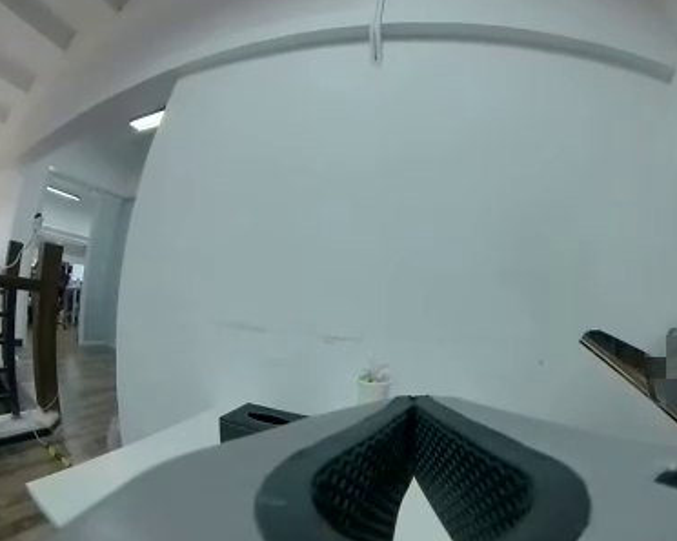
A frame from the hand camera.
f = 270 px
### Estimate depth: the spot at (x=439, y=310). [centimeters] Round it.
around 70 centimeters

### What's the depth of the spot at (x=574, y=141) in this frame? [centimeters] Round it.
around 61 centimeters

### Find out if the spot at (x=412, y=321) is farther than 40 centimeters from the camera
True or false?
true

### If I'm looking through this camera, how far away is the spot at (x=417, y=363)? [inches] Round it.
around 28 inches

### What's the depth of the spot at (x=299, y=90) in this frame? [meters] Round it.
around 0.95 meters

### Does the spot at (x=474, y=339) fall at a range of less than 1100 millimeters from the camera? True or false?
true

